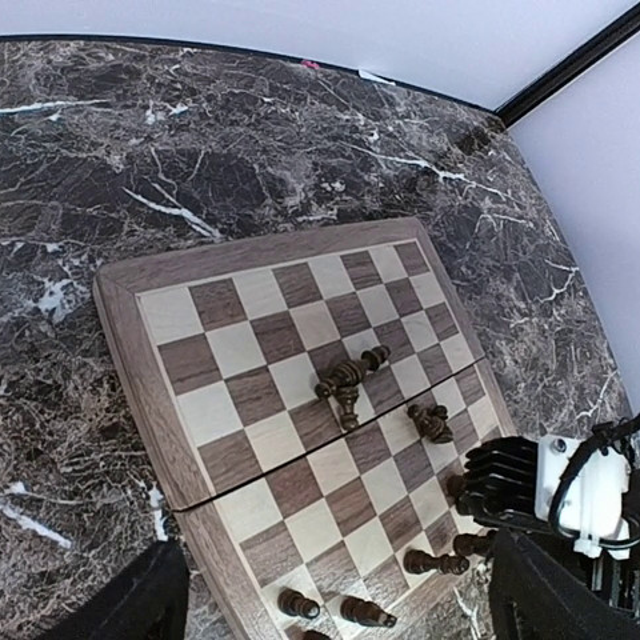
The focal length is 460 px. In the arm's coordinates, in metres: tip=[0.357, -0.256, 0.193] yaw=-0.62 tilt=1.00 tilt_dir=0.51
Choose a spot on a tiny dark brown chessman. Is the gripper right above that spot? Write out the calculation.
Tiny dark brown chessman: at (362, 612)
Spot straight below the gripper: (162, 535)
Error right in the picture ≈ 0.106 m
Error up in the picture ≈ -0.044 m
Picture right, in the arm's axes = (cos(yaw), sin(yaw)) = (cos(-0.62), sin(-0.62)) = (0.814, -0.581)
Picture up, in the arm's axes = (-sin(yaw), cos(yaw)) = (0.581, 0.814)
Move = error right * picture right + error up * picture up = 0.106 * (0.814, -0.581) + (-0.044) * (0.581, 0.814) = (0.061, -0.097) m
New position = tip + move = (0.357, -0.256) + (0.061, -0.097) = (0.418, -0.353) m
Distance to move = sqrt(0.061^2 + (-0.097)^2) = 0.115 m
Lined up (within 0.02 m)? 0.115 >= 0.02, so no
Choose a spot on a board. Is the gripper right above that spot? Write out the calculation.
Board: at (327, 527)
Spot straight below the gripper: (162, 535)
Error right in the picture ≈ 0.094 m
Error up in the picture ≈ 0.009 m
Picture right, in the arm's axes = (cos(yaw), sin(yaw)) = (cos(-0.62), sin(-0.62)) = (0.814, -0.581)
Picture up, in the arm's axes = (-sin(yaw), cos(yaw)) = (0.581, 0.814)
Move = error right * picture right + error up * picture up = 0.094 * (0.814, -0.581) + 0.009 * (0.581, 0.814) = (0.082, -0.047) m
New position = tip + move = (0.357, -0.256) + (0.082, -0.047) = (0.439, -0.303) m
Distance to move = sqrt(0.082^2 + (-0.047)^2) = 0.095 m
Lined up (within 0.02 m)? 0.095 >= 0.02, so no
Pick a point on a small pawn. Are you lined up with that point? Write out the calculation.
Small pawn: at (418, 563)
Spot straight below the gripper: (162, 535)
Error right in the picture ≈ 0.158 m
Error up in the picture ≈ -0.019 m
Picture right, in the arm's axes = (cos(yaw), sin(yaw)) = (cos(-0.62), sin(-0.62)) = (0.814, -0.581)
Picture up, in the arm's axes = (-sin(yaw), cos(yaw)) = (0.581, 0.814)
Move = error right * picture right + error up * picture up = 0.158 * (0.814, -0.581) + (-0.019) * (0.581, 0.814) = (0.118, -0.107) m
New position = tip + move = (0.357, -0.256) + (0.118, -0.107) = (0.475, -0.363) m
Distance to move = sqrt(0.118^2 + (-0.107)^2) = 0.159 m
Lined up (within 0.02 m)? 0.159 >= 0.02, so no
